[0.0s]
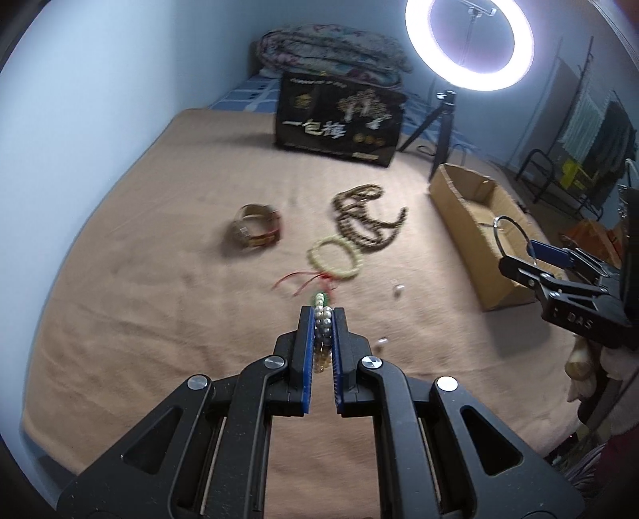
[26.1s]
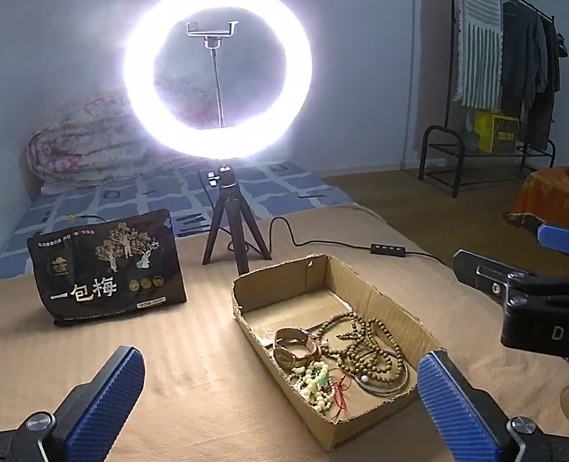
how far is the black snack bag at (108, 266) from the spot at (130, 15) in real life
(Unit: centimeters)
135.3cm
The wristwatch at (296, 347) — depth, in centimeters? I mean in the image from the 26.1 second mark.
42.7cm
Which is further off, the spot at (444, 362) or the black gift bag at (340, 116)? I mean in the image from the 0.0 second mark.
the black gift bag at (340, 116)
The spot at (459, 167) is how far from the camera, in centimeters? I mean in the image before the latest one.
38.5cm
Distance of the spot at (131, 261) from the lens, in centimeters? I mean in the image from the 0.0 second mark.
23.3cm
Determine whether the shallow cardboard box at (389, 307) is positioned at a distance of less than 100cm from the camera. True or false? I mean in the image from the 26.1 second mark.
true
